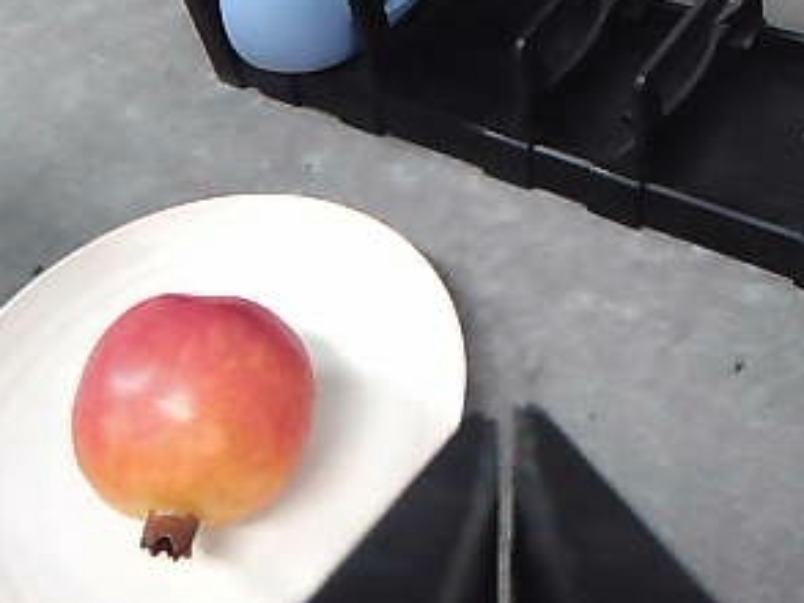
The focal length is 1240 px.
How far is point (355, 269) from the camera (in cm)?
48.8
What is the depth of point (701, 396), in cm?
43.9
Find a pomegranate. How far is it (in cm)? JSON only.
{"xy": [196, 415], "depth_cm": 38.7}
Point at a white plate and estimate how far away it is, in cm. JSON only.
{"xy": [341, 297], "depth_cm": 48.6}
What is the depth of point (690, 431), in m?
0.430
